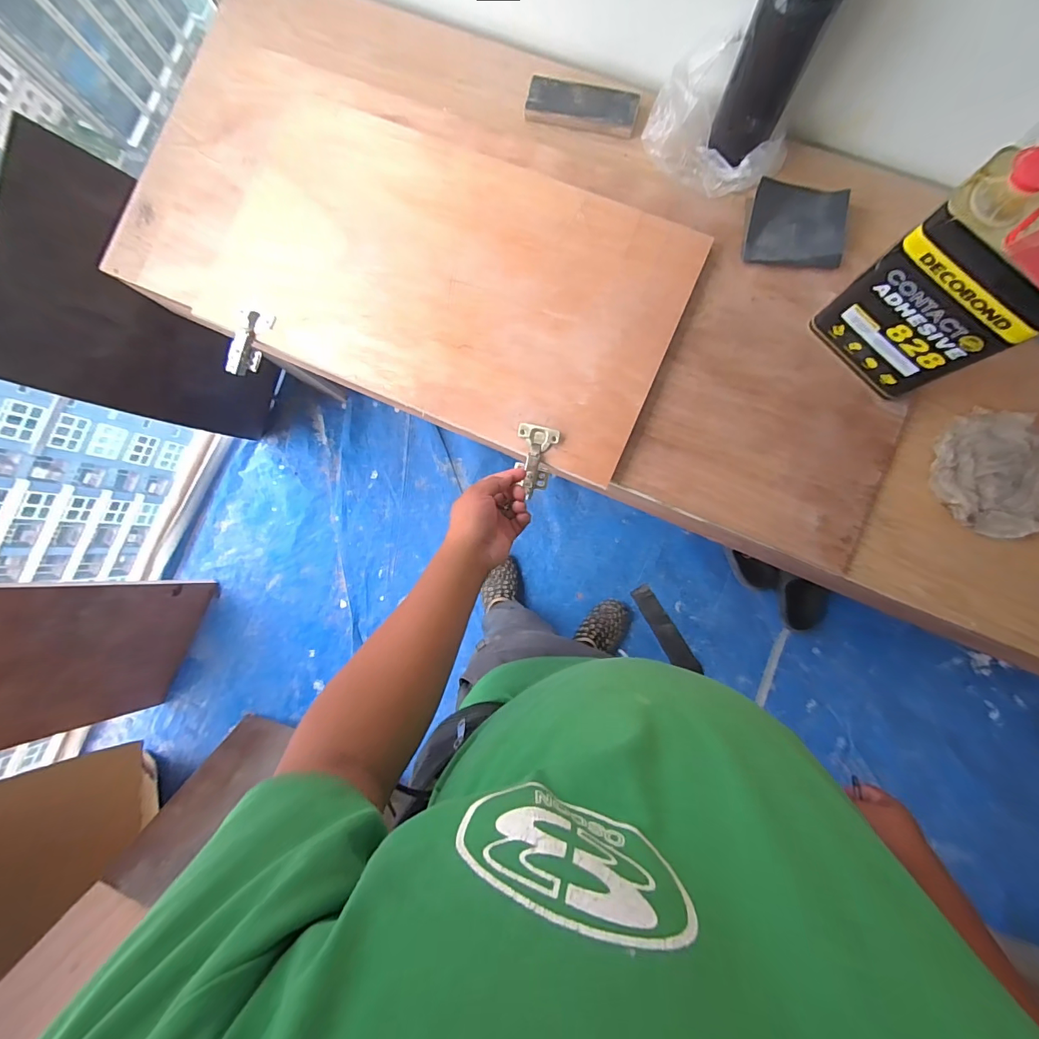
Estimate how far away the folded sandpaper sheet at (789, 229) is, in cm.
67.9
